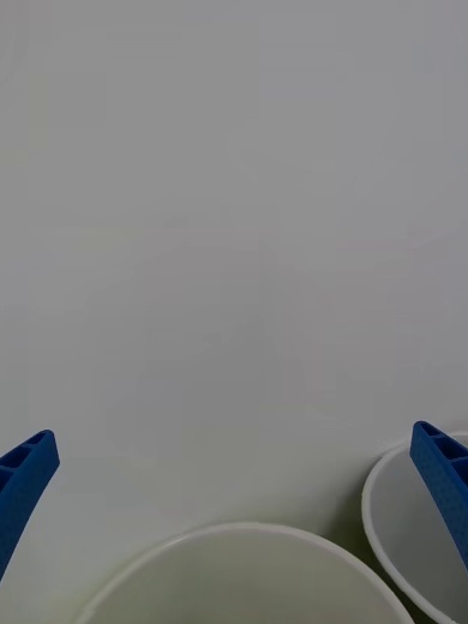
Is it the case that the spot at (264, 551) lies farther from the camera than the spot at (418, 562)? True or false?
False.
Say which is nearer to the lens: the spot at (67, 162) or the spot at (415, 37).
The spot at (67, 162).
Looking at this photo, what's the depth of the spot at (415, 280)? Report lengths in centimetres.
About 37.0 centimetres.
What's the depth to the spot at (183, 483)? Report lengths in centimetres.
About 32.9 centimetres.
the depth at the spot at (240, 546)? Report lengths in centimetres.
About 34.4 centimetres.
